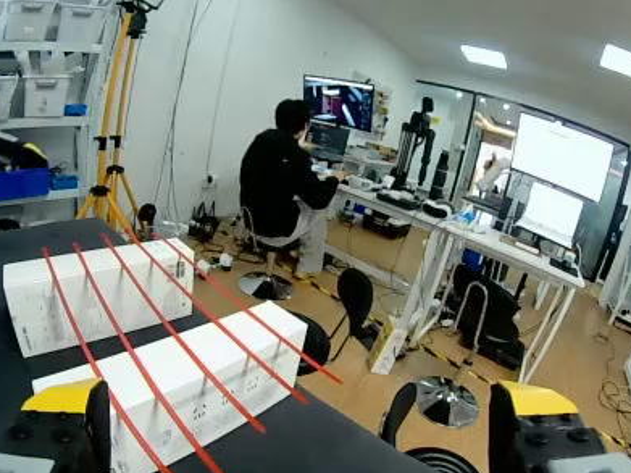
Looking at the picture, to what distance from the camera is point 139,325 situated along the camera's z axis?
43.7 centimetres

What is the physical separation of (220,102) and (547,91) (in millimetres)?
4642

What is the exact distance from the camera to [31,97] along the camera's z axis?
117.8 centimetres

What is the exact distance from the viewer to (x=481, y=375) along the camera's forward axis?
171.3 centimetres

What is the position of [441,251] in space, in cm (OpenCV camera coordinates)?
(67.2, 7.6, 172.9)

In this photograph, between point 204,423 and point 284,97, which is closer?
point 204,423

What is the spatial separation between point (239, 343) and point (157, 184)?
2633 millimetres

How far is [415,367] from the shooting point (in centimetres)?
171.0

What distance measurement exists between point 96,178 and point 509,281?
3445 millimetres

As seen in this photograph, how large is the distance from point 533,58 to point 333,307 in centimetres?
378.0

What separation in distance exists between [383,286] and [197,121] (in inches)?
81.17

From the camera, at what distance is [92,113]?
1.530 m

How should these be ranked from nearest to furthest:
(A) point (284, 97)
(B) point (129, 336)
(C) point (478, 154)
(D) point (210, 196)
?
1. (B) point (129, 336)
2. (D) point (210, 196)
3. (A) point (284, 97)
4. (C) point (478, 154)

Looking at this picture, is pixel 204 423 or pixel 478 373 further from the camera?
pixel 478 373

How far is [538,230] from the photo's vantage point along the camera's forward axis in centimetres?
160.6

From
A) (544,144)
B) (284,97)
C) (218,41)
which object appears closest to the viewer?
(544,144)

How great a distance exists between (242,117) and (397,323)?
240.1 centimetres

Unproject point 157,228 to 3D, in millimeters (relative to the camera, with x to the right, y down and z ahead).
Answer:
(-1069, -57, 2132)

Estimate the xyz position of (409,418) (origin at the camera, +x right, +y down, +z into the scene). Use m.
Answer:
(0.432, 0.821, 1.342)

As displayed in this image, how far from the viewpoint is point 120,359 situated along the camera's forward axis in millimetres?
243

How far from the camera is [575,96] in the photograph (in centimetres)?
349.0

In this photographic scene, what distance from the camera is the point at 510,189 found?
8.250ft

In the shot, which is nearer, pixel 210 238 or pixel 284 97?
pixel 210 238
